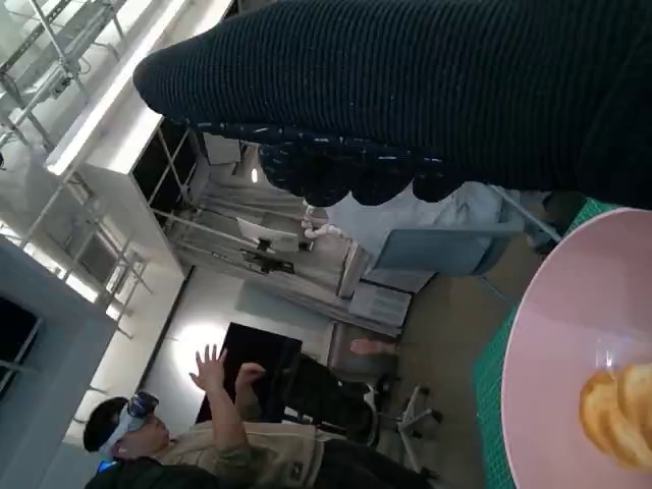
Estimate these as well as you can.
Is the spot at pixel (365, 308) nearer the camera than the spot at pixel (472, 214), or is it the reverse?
the spot at pixel (472, 214)
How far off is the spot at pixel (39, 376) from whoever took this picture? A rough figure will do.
3.0 meters
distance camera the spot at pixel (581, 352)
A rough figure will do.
0.3 meters
